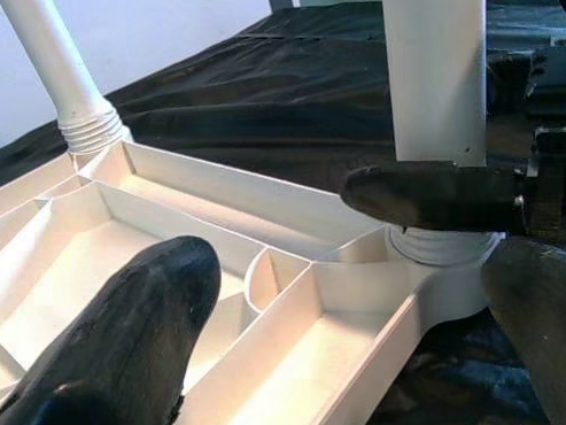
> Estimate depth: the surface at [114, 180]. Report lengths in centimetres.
Approximately 45.2 cm.
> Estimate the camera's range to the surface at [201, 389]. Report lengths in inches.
Approximately 7.9 in.
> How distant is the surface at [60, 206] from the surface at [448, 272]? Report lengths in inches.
11.8 in or so.
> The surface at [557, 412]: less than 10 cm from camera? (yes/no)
yes
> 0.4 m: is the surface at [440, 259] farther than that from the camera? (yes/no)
no
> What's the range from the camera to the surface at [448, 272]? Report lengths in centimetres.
The depth is 21.5 cm.
